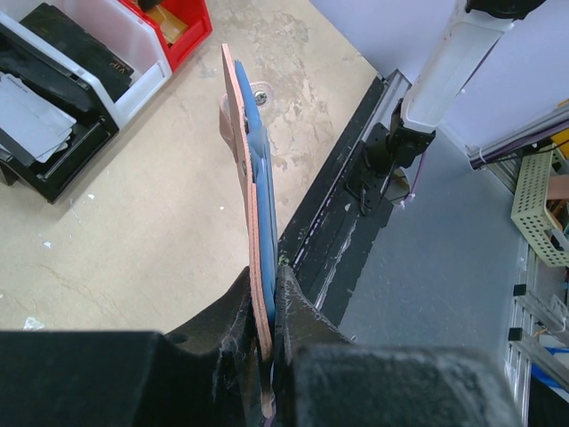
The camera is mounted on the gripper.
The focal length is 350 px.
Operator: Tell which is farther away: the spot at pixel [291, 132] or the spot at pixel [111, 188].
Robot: the spot at pixel [291, 132]
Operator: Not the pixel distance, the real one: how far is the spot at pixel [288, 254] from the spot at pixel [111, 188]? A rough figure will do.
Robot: approximately 261 mm
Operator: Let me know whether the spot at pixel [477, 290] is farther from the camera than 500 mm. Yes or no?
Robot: yes
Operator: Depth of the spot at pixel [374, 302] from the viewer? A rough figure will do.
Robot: approximately 576 mm
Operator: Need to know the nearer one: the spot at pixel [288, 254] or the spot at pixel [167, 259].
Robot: the spot at pixel [167, 259]
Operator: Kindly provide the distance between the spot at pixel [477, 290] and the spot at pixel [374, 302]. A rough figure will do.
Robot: approximately 300 mm
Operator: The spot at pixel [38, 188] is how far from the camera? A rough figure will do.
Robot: approximately 347 mm
